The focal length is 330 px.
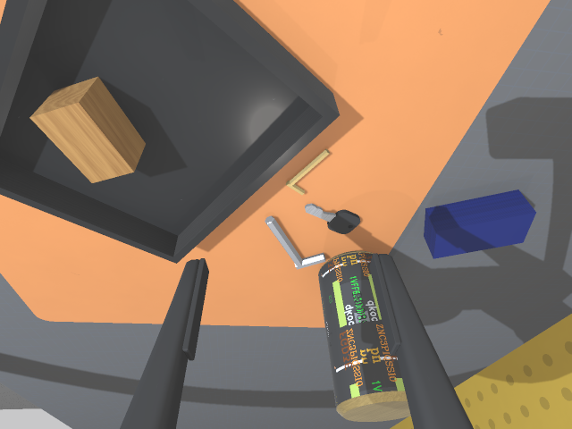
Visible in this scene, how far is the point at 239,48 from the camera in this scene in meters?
0.165

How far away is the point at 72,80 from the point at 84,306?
25.9 cm

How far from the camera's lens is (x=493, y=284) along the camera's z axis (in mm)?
357

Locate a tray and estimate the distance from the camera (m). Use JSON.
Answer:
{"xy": [170, 100], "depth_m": 0.183}

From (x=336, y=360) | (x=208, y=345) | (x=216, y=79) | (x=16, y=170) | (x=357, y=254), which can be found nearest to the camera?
(x=216, y=79)

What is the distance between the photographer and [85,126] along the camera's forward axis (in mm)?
162

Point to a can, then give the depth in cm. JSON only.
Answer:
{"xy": [359, 342], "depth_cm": 24.1}

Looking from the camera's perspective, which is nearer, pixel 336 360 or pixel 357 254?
pixel 336 360

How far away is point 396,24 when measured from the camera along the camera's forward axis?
164mm

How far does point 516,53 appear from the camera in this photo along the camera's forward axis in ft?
0.580

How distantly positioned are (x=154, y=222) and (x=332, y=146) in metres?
0.146

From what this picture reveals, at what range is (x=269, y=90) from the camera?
0.597 feet

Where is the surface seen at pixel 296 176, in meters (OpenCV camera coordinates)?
(0.007, -0.026, 0.229)

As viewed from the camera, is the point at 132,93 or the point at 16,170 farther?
the point at 16,170

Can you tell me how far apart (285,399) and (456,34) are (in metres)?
0.655

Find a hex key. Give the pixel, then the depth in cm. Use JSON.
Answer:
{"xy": [306, 171], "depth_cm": 22.4}

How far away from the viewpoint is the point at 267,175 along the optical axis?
19.9 centimetres

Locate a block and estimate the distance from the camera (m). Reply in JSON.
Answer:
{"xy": [90, 130], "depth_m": 0.164}

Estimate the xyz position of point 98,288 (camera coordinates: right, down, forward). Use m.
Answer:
(-0.182, 0.072, 0.323)

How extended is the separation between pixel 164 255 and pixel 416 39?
21.5 cm

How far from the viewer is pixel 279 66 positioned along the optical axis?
0.152m
